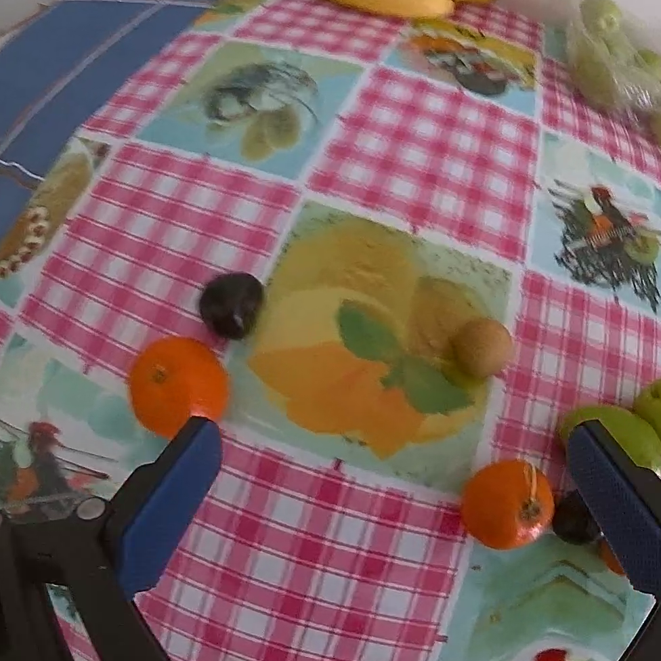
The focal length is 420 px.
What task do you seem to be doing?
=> I seem to be reaching with my gripper to pick up fruit from a covered table.
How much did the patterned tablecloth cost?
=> Can't tell from the photo
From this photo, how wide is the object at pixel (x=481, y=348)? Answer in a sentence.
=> Side to side, the width of the object at pixel (x=481, y=348) is about 1.1 inches.
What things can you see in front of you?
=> Oranges, dark round fruits, a small brown round item, green fruit, a patterned tablecloth
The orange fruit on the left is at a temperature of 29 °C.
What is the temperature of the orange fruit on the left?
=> The orange fruit on the left is at 29 °C.
